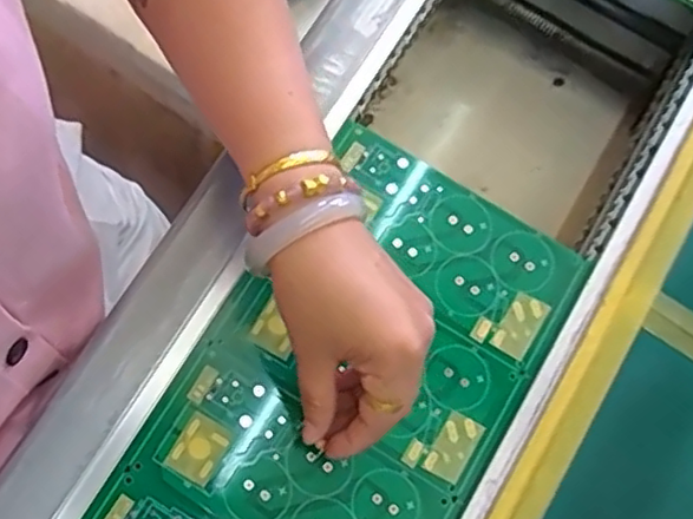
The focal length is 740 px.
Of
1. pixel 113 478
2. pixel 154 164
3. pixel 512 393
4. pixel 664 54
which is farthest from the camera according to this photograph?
pixel 154 164

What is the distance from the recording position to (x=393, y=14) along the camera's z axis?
1.527 ft

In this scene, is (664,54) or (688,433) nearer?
(688,433)

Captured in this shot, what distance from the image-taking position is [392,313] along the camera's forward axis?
33.3 cm

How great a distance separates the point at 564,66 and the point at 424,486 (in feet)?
1.176

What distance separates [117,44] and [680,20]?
1.494 feet

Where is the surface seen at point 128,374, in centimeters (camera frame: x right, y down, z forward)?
(-11.4, 6.0, 37.1)

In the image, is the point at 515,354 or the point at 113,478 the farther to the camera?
the point at 515,354

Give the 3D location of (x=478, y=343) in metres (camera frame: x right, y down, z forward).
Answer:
(0.071, 0.048, 0.424)

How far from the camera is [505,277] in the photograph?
440 mm

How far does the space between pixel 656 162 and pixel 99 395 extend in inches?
13.85

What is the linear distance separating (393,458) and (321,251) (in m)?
0.129

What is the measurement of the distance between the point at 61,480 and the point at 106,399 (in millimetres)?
46

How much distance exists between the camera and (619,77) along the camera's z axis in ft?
1.942

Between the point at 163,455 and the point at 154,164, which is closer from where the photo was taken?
the point at 163,455

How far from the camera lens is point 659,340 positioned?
17.16 inches

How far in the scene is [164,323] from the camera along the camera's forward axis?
38.4 cm

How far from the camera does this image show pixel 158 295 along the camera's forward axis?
39.1 centimetres

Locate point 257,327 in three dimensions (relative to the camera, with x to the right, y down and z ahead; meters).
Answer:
(-0.049, 0.038, 0.401)

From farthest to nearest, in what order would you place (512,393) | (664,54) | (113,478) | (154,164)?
(154,164), (664,54), (512,393), (113,478)

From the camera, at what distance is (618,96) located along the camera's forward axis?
1.981 feet

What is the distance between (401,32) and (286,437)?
0.255 meters

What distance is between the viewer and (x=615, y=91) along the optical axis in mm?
603
